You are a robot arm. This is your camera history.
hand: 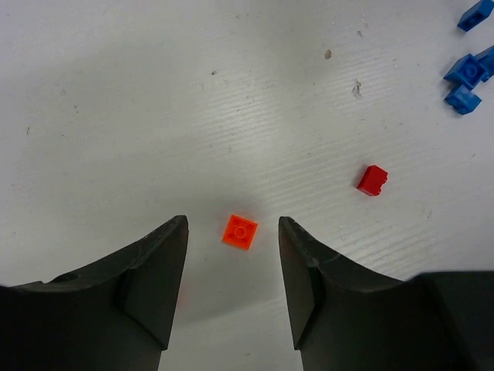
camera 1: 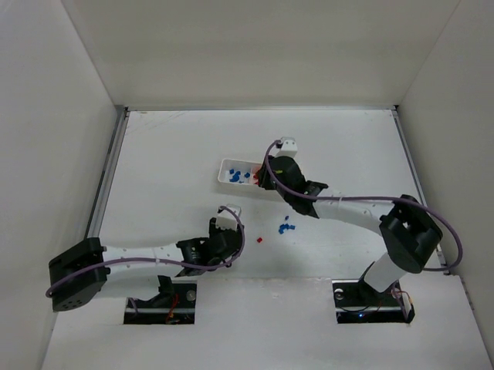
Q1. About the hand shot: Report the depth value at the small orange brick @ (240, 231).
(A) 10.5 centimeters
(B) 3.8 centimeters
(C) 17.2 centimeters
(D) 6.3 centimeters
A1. C

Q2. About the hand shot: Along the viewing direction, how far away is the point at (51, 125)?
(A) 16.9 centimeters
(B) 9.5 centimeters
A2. A

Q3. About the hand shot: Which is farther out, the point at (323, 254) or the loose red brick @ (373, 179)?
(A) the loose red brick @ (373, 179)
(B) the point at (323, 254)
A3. A

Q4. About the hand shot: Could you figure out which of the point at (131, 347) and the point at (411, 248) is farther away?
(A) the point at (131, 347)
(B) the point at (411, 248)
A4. B

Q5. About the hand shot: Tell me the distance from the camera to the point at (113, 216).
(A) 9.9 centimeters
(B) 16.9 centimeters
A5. B

